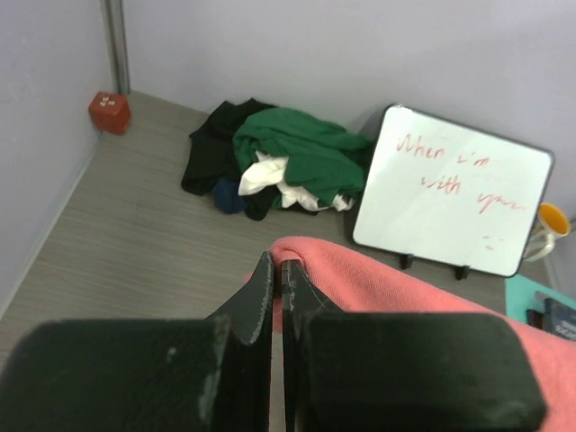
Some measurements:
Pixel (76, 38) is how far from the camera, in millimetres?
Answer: 555
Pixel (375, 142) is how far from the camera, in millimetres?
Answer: 712
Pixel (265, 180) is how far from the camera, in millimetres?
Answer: 636
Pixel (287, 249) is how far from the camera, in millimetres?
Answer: 140
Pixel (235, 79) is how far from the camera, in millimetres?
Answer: 727
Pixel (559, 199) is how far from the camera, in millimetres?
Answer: 901
